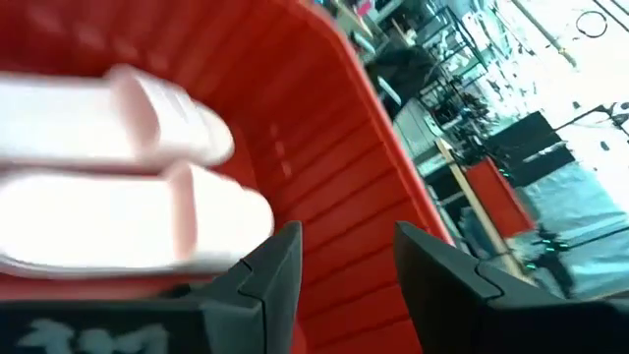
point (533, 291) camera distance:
0.06 metres
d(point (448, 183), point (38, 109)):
2.69 metres
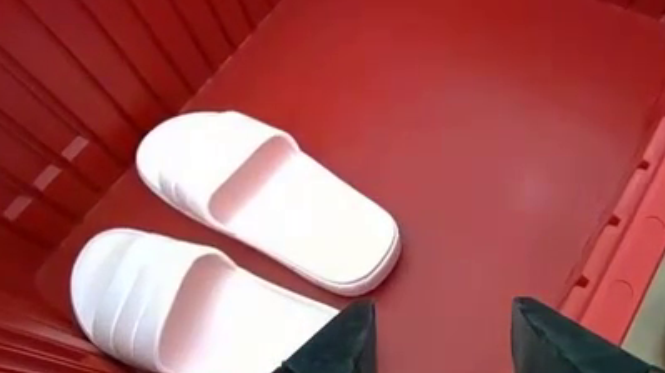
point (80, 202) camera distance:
0.50 metres
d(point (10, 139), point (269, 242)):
0.20 metres
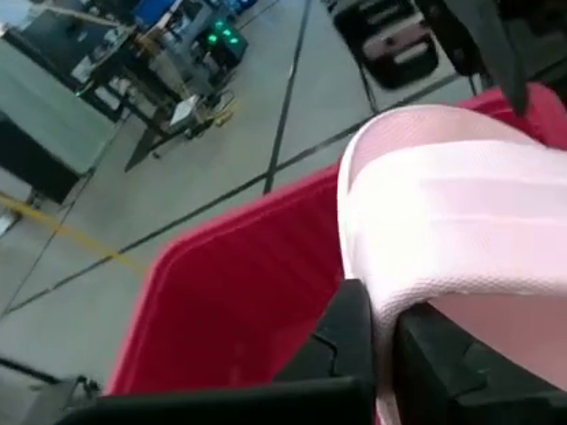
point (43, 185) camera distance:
5.50 metres
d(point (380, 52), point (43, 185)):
5.98 metres
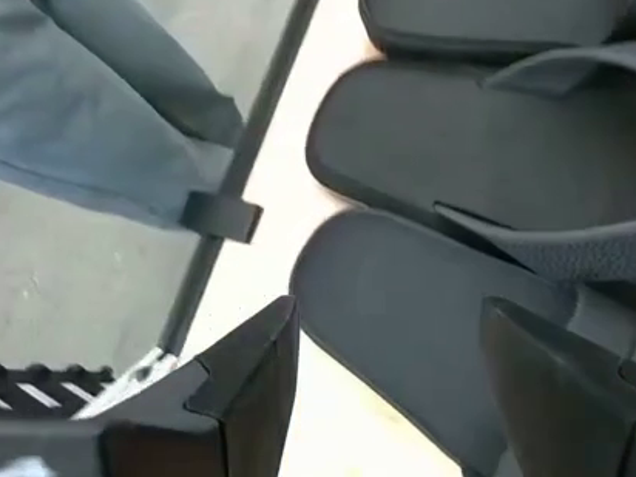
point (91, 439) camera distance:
0.04 metres
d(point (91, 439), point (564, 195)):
0.22 metres
